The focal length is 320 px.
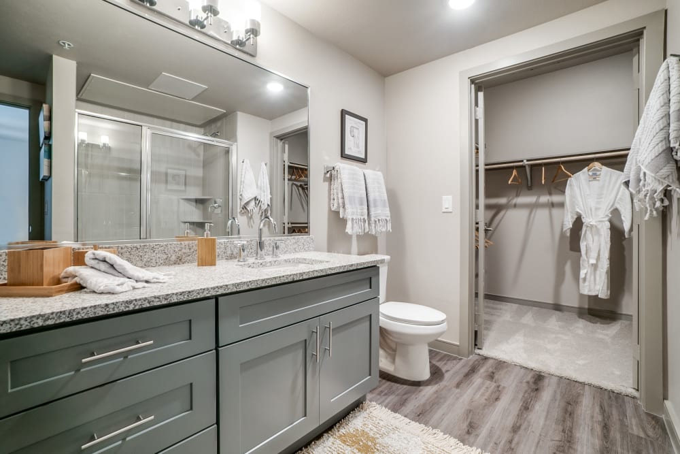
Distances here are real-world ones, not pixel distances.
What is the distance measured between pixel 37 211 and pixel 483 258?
2628 millimetres

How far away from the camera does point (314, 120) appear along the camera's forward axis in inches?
88.4

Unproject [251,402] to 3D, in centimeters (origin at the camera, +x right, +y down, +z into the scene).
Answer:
(-33, 66, 119)

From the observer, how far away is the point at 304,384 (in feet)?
4.57

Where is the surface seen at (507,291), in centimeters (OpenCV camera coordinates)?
(207, 80, 389)

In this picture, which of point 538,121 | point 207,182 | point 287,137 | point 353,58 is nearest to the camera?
point 207,182

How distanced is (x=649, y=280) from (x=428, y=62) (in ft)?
6.96

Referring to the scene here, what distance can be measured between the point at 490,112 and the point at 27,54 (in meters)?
4.17

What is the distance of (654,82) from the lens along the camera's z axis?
1.66 m

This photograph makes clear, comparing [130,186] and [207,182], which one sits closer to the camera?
[130,186]

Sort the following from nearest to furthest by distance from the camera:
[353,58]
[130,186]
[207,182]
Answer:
[130,186] < [207,182] < [353,58]

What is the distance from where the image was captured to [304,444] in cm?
148

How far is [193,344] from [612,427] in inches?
81.1

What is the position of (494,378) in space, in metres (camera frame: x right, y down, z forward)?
(1.03, 1.02, 2.11)

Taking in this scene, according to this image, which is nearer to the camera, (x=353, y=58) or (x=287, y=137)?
(x=287, y=137)

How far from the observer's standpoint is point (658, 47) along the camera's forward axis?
5.66ft

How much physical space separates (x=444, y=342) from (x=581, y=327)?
1549 millimetres

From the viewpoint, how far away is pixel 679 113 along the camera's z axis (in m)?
1.32

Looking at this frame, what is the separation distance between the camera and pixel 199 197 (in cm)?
167

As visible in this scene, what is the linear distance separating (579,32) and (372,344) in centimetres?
233

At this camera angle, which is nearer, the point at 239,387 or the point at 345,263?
the point at 239,387

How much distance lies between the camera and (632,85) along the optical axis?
3.05 meters

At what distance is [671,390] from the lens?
1584mm
